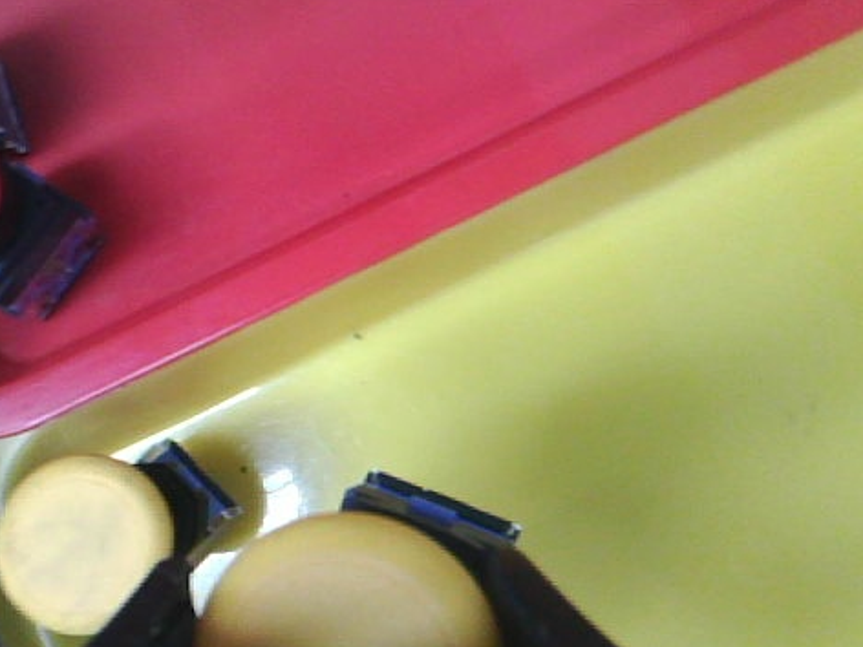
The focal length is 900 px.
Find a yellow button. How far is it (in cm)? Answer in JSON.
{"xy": [85, 529], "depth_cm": 19.2}
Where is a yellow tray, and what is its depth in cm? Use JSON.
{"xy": [657, 362], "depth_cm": 26.3}
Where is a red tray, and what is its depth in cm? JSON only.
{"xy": [267, 125], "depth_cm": 27.7}
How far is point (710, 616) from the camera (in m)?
0.255
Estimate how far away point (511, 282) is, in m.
0.268
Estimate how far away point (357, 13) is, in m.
0.278
